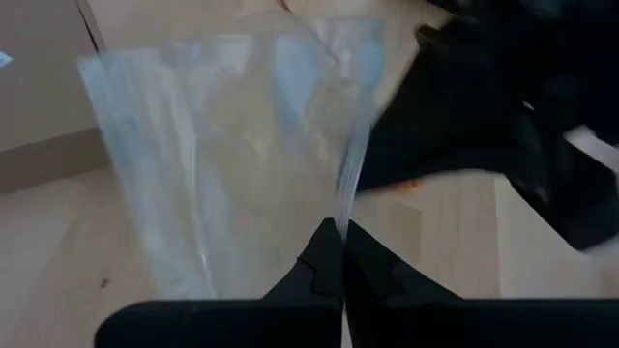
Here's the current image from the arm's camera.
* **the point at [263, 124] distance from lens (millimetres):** 252
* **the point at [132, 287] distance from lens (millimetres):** 198
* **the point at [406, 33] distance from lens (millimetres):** 370
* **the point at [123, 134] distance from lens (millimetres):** 213
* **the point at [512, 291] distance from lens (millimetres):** 284
